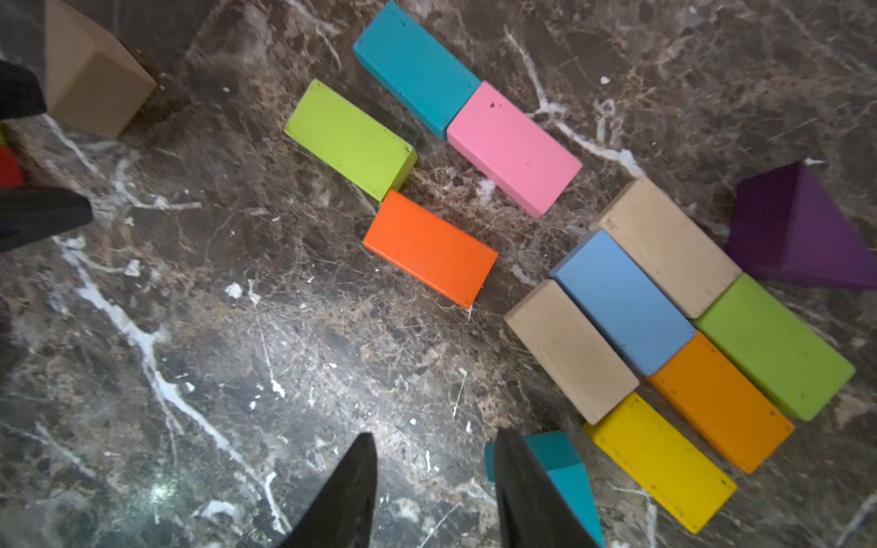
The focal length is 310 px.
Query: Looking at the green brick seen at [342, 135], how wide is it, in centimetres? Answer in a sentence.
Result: The breadth of the green brick seen at [342, 135] is about 3.0 cm.
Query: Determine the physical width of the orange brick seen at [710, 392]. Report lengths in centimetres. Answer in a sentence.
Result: From the image, the width of the orange brick seen at [710, 392] is estimated at 3.0 cm.
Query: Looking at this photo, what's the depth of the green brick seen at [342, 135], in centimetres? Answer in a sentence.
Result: From where the picture was taken, the green brick seen at [342, 135] is about 15.3 cm away.
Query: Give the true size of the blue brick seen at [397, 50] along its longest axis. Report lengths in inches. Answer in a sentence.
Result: Tip to tip, the blue brick seen at [397, 50] measures about 2.4 in.
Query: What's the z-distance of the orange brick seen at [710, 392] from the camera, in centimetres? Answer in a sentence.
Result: Measured from the camera, the orange brick seen at [710, 392] is 13.8 cm away.
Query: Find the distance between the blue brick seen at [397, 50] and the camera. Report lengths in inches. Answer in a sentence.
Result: The depth of the blue brick seen at [397, 50] is 5.9 in.
